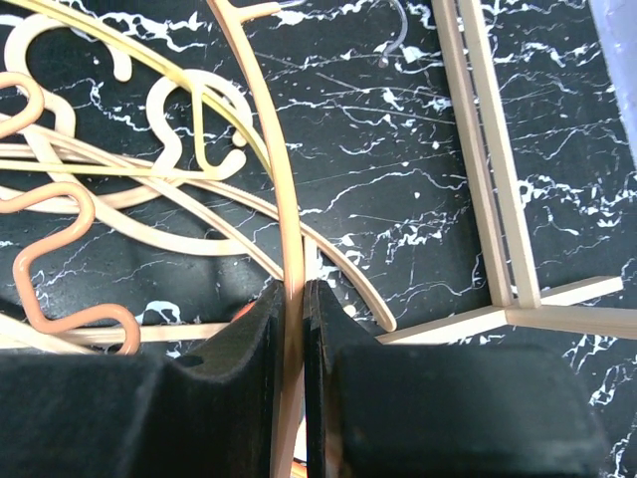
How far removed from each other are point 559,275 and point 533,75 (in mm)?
196

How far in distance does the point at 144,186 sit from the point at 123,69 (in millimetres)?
77

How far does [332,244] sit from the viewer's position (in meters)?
0.288

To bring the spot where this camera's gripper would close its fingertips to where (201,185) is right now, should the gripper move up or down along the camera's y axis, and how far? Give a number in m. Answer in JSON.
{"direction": "up", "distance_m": 0.053}

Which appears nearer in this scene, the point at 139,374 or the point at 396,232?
the point at 139,374

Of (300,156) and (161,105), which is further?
(300,156)

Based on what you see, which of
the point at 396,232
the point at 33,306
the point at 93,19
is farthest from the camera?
the point at 396,232

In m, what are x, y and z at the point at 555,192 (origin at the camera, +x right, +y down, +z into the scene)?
(0.229, -0.048, 0.375)

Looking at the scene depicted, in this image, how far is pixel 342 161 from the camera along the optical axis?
297 millimetres

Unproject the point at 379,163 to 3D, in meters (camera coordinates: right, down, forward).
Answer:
(0.048, -0.062, 0.308)

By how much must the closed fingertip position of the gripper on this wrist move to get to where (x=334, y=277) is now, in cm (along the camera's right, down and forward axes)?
(1.9, 0.8, 13.7)

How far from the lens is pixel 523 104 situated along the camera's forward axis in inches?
14.61

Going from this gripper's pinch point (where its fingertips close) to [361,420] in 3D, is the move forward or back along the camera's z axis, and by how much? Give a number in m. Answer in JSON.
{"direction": "back", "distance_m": 0.113}

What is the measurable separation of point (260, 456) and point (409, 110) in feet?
0.990

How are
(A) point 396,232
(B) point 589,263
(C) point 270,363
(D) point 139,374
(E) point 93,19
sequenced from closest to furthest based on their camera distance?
(D) point 139,374
(C) point 270,363
(E) point 93,19
(A) point 396,232
(B) point 589,263

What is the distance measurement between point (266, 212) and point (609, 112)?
0.398 m

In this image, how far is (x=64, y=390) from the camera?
0.102ft

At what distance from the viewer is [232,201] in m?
0.265

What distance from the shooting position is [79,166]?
223 mm

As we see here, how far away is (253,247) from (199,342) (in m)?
0.071

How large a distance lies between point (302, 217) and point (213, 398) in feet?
0.779

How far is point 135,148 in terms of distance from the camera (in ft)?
0.808

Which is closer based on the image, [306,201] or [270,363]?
[270,363]

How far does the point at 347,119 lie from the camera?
0.302 m

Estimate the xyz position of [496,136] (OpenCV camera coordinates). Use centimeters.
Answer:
(13.6, -8.1, 29.9)

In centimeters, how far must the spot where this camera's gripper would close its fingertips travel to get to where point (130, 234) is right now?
12.8

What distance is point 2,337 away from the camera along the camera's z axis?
0.690ft
